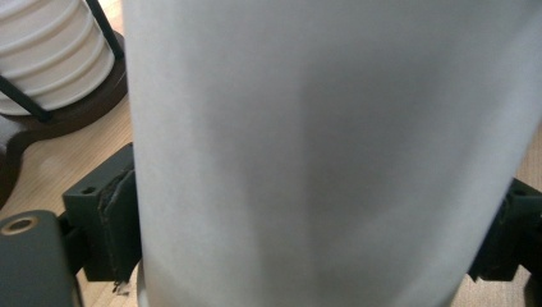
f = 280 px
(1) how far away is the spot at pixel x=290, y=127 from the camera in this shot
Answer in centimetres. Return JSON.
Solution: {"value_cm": 4.8}
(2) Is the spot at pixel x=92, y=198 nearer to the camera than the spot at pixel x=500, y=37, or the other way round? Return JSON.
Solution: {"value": "spot at pixel x=500, y=37"}
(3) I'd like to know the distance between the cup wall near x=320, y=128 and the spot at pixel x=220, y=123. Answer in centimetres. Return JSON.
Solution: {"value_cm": 1.8}
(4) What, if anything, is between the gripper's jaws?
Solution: A large, plain whitish-grey object that looks like a paper cup is between the jaws.
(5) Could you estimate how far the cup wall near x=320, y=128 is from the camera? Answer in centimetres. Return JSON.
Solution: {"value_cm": 4.8}
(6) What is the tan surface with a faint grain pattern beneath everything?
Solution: A wooden tabletop
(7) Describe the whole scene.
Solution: A smooth whitish-grey object, probably a paper cup, fills most of the view, with dark gripper jaws on its left and right. At the upper left is a white ribbed object with a dark stand or frame around it. Everything is above a light wood-coloured surface.
